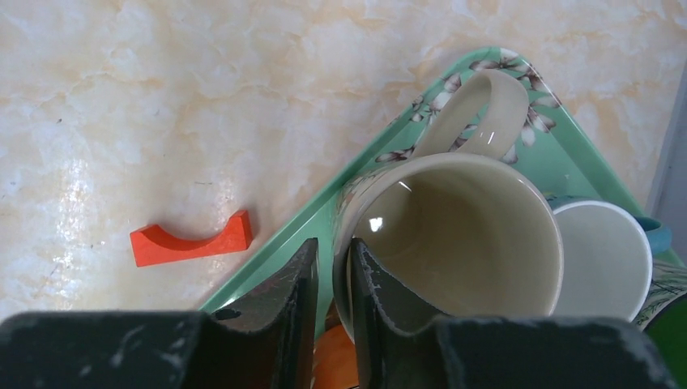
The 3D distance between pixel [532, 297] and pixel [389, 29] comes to 0.205 meters.
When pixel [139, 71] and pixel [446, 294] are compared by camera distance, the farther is pixel [139, 71].
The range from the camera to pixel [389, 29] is 0.259 meters.
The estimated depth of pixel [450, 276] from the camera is 0.200 meters.
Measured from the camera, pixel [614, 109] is 0.287 meters away.
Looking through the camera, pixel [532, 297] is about 0.150 meters away.
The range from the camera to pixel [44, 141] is 0.242 meters.
